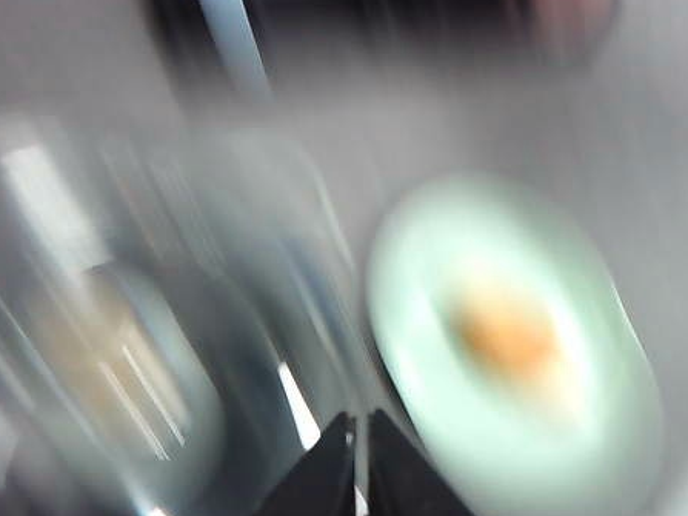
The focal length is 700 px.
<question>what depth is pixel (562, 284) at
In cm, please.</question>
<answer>It's about 58.2 cm away.</answer>
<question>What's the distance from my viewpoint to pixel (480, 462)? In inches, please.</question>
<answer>It's about 19.6 in away.</answer>
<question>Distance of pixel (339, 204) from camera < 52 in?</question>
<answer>yes</answer>
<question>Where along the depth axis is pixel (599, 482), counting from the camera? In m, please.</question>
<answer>0.507 m, roughly.</answer>
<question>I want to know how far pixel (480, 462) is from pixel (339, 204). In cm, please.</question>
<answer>About 23.2 cm apart.</answer>
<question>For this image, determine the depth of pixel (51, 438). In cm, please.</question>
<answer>About 41.6 cm.</answer>
